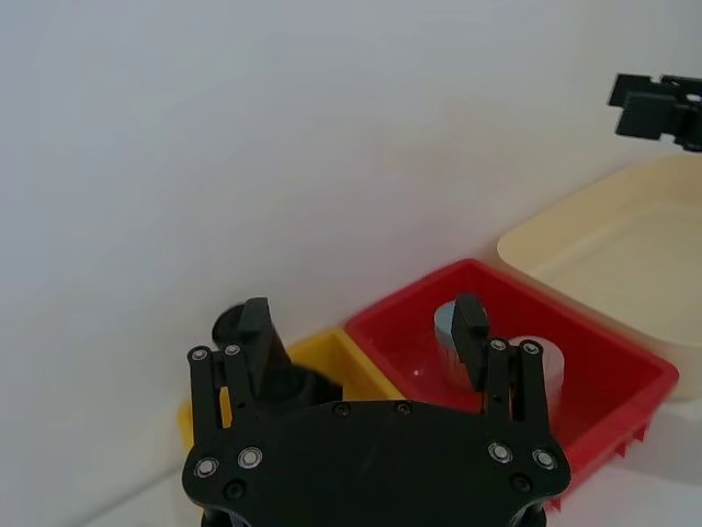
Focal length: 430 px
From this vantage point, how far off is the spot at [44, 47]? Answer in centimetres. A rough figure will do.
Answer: 27 cm
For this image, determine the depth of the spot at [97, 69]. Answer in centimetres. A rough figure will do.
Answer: 28 cm
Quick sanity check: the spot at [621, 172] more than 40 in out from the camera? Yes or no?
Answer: No
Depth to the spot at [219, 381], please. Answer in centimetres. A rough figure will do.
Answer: 15 cm
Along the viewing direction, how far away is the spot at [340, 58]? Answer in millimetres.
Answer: 367 mm
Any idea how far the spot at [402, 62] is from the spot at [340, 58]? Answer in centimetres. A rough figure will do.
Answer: 6 cm
